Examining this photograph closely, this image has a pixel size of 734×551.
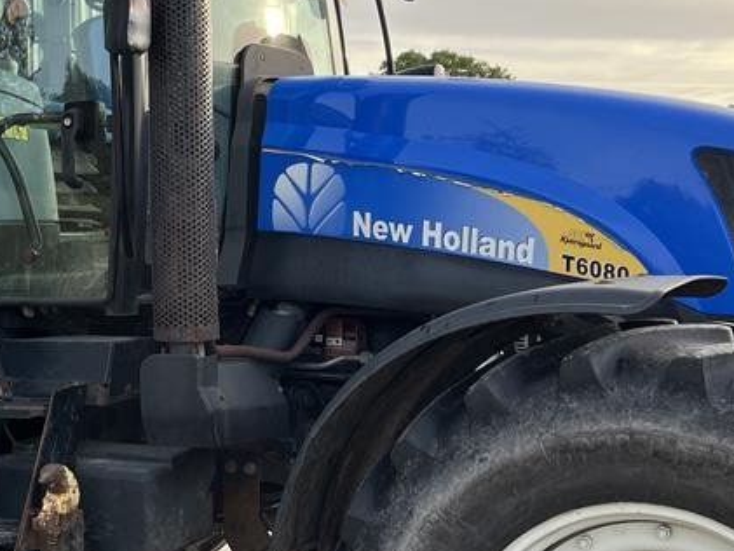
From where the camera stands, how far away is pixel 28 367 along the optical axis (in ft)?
9.66

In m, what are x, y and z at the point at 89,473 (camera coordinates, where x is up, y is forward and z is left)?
(-0.43, 2.72, 0.61)

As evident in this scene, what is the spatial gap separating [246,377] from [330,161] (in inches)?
20.5

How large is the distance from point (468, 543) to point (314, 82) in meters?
1.20

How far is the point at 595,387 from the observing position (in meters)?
2.11

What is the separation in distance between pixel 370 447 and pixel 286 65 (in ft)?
3.41

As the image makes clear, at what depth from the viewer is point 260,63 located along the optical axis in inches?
118

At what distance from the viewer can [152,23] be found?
2662 mm

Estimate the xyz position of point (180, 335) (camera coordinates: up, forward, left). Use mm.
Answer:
(-127, 2639, 395)

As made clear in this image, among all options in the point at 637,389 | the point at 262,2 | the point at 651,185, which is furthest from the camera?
the point at 262,2

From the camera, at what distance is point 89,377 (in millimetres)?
2870

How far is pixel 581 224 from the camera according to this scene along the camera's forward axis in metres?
2.65

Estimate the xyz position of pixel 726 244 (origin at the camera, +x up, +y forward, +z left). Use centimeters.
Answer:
(6, 265, -73)

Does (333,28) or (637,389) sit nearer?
(637,389)

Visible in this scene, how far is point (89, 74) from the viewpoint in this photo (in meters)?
2.86

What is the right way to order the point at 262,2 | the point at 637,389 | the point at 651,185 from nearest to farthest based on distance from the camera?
the point at 637,389 → the point at 651,185 → the point at 262,2

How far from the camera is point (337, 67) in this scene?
3.58m

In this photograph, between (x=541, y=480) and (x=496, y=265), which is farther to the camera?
(x=496, y=265)

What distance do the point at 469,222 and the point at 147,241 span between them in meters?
0.72

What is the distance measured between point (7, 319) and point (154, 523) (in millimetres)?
712

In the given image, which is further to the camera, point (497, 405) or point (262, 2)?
point (262, 2)

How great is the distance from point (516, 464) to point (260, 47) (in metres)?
1.34

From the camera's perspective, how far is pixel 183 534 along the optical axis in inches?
110
